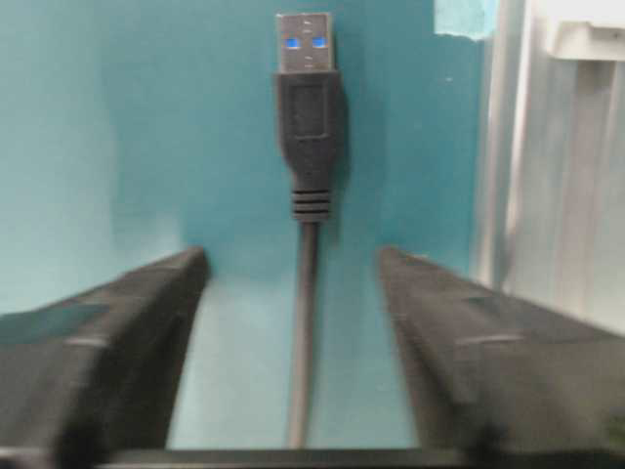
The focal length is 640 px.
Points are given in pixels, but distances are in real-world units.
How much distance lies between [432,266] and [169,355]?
0.188 ft

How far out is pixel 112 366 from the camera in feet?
0.317

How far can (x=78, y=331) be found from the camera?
0.096 metres

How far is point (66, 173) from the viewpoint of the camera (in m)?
0.156

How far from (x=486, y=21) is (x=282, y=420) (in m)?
0.119

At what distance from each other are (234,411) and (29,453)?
10.7 centimetres

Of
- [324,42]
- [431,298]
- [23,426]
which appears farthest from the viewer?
[324,42]

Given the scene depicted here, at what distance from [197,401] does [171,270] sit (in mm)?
64

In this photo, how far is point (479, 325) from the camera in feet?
0.322

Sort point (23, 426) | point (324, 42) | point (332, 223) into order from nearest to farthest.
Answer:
point (23, 426), point (324, 42), point (332, 223)

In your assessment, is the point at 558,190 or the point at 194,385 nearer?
the point at 558,190

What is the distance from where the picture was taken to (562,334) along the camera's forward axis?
9.3 cm

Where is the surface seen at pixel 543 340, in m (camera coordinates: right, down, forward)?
(0.034, 0.014, 0.091)

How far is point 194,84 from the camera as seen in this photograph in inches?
5.84

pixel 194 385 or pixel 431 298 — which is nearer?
pixel 431 298

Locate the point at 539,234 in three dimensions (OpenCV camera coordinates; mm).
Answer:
(50, -2, 136)

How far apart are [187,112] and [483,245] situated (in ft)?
0.255

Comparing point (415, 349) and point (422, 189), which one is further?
point (422, 189)

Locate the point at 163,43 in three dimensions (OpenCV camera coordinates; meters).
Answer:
(-0.033, -0.046, 0.145)

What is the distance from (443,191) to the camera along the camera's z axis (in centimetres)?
15.9

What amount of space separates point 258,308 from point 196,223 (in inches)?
1.12

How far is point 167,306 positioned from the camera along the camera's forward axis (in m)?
0.122

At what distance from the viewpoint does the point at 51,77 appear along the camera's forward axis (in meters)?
0.147
